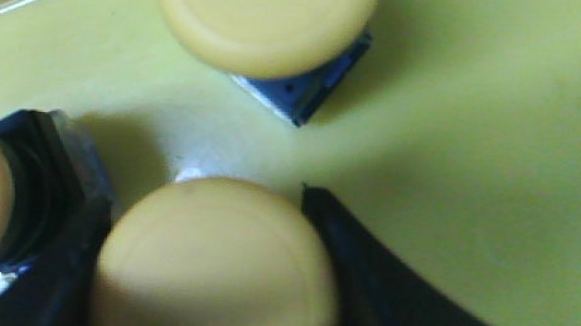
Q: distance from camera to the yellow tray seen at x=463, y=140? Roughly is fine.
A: 0.16 meters
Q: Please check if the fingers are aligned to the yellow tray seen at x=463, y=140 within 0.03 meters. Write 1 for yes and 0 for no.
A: 0
